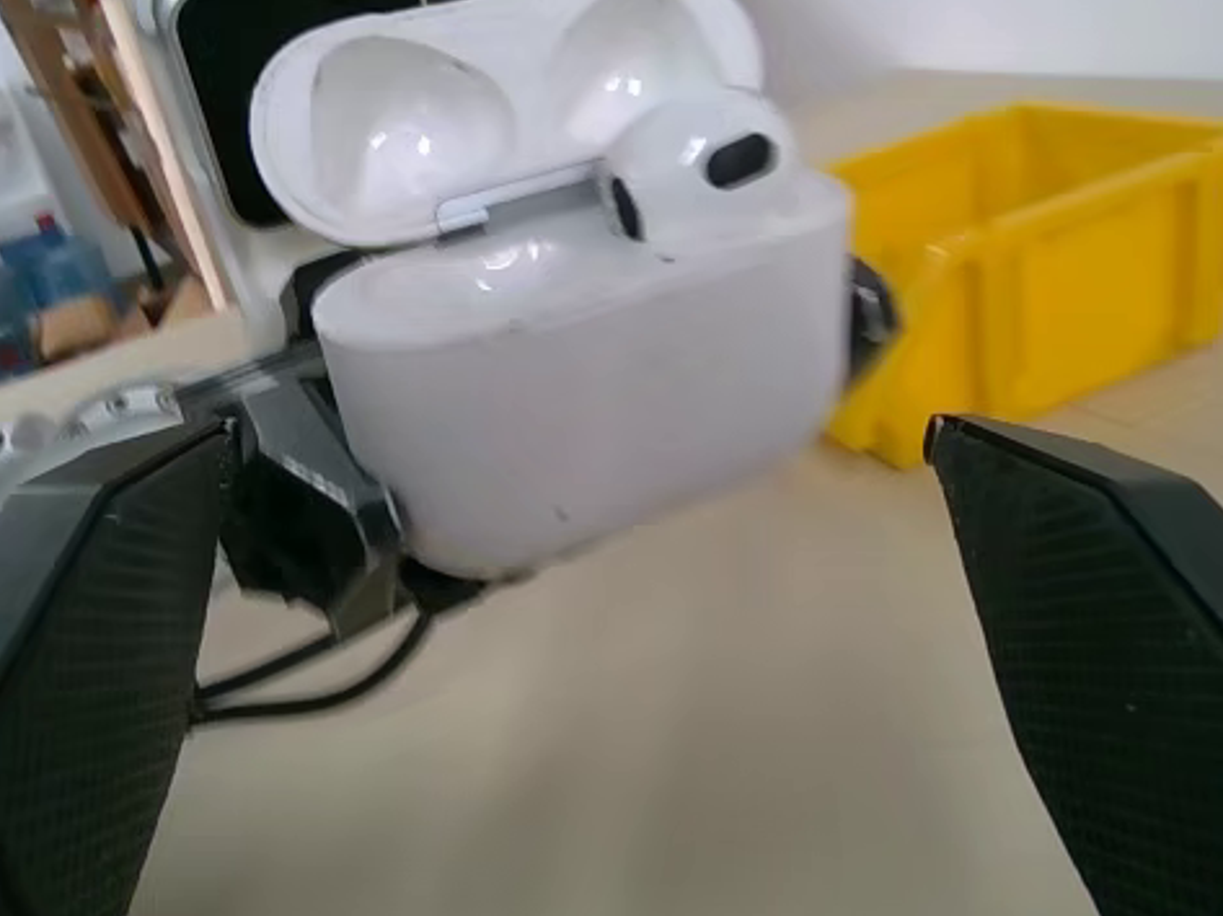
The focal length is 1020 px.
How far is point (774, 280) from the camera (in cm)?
9.6
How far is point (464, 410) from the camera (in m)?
0.095
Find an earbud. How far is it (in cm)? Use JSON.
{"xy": [701, 166], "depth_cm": 9.5}
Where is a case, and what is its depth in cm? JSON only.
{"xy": [554, 376], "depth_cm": 9.3}
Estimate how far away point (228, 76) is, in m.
0.166
